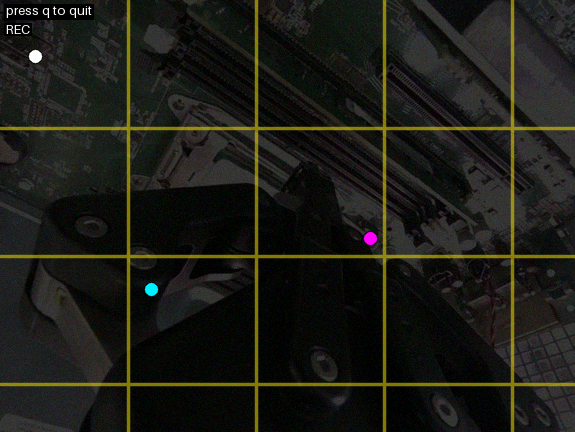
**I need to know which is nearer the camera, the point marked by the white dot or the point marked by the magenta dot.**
I'd say the point marked by the white dot.

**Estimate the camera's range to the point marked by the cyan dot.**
I'd estimate 7.2 cm.

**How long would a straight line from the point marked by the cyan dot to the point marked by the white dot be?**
It's about 12.9 cm.

